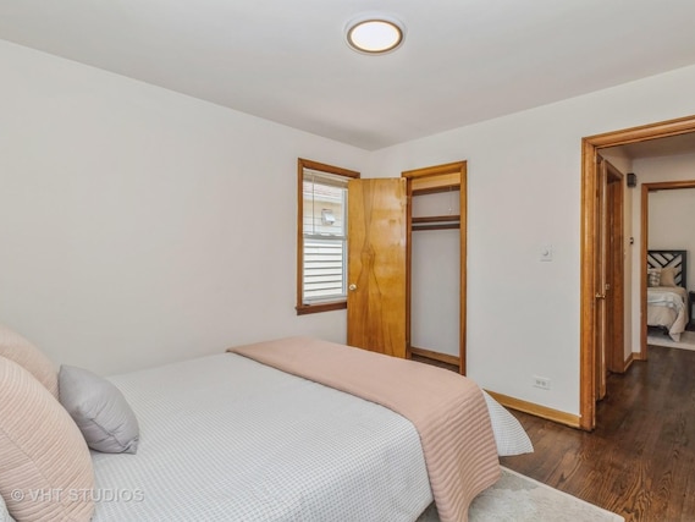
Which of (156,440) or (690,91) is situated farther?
(690,91)

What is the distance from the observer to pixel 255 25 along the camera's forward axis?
1916 mm

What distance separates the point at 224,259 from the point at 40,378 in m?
1.69

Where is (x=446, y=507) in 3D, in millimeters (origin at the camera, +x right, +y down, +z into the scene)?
(377, 937, 1422)

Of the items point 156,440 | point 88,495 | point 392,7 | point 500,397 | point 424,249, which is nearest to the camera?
point 88,495

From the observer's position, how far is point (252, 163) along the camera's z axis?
3184 millimetres

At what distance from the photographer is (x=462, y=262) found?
11.3 feet

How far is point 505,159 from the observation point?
10.3ft

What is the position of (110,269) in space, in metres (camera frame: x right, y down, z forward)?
(-1.51, 0.05, 2.47)

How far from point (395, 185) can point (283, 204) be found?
1.14 metres

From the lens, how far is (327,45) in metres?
2.09

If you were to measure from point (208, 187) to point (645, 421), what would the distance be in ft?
12.4

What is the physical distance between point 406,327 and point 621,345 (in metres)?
2.35

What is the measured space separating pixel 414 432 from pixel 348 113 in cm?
249

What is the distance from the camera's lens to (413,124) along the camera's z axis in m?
3.33

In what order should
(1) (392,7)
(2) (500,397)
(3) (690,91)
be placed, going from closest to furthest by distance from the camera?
(1) (392,7)
(3) (690,91)
(2) (500,397)

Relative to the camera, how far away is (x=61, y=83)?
2301 millimetres

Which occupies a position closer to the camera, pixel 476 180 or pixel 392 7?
pixel 392 7

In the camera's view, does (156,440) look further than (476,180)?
No

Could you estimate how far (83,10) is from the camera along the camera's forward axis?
1851 mm

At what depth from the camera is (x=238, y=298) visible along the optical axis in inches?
122

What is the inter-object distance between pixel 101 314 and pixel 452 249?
341 cm

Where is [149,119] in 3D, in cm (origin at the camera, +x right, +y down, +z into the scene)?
(-135, -97, 263)
